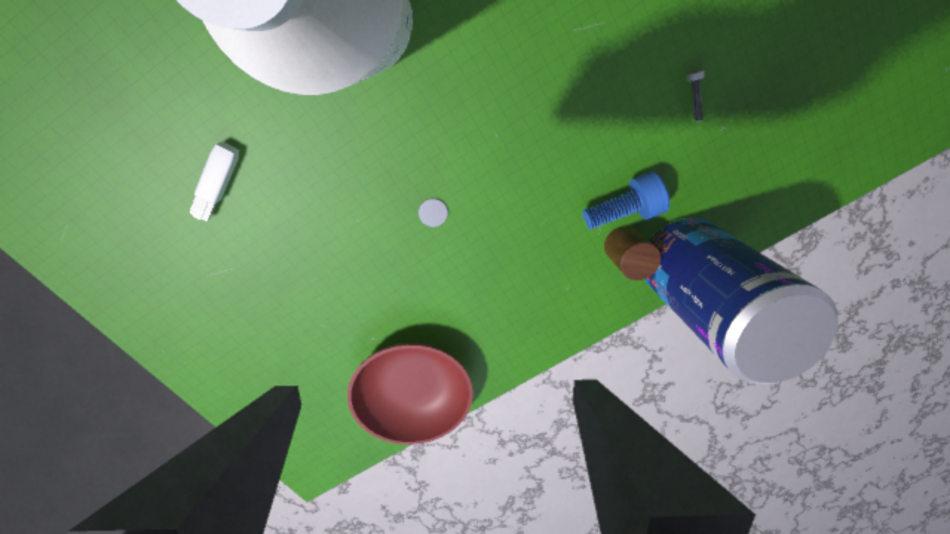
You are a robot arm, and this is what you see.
Operator: In this picture, the bolt at (696, 92) is left of the gripper or right?
Robot: right
Operator: Am I supposed to move up or down in my camera frame to point at the bolt at (696, 92)?
Robot: up
Operator: Teleop here — fingers closer to the spot at (92, 101) or the can at (742, 303)?
Robot: the can at (742, 303)
Operator: What's the left-right and up-down distance between where the gripper is pointing and the plug? Roughly is fine. Don't use digits.
Robot: left by fifteen centimetres, then up by two centimetres
Operator: Say how the jaws should travel, in their own frame, to arrive at the spot at (777, 0). Roughly is fine. Don't use digits.
Robot: right by twenty-one centimetres, then up by twelve centimetres, then forward by twenty-three centimetres
Operator: If the jaws kept going straight ahead, would they pass within 4.1 centimetres of the coin? Reply YES or NO.
Robot: YES
